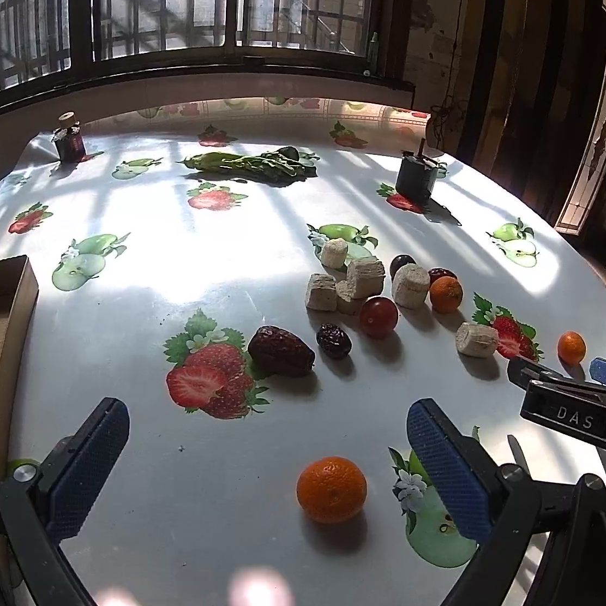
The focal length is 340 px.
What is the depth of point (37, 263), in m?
0.297
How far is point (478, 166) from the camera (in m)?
1.140
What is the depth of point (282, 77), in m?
1.059
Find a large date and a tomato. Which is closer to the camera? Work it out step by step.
Large date: at (281, 350), depth ≈ 21.1 cm
Tomato: at (378, 316), depth ≈ 23.5 cm
Comparison: 21.1 < 23.5
Closer: large date
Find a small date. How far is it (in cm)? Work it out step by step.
Pixel: (333, 339)
Opposite edges: (319, 327), (347, 355)
Size in pixels = √((347 - 319)² + (355 - 327)²) = 40 px
Real size ≈ 2.8 cm
Distance = focal length × real size / size in pixels = 340 × 2.8 / 40 = 23.8 cm
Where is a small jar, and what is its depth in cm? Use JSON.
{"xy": [70, 137], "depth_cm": 50.3}
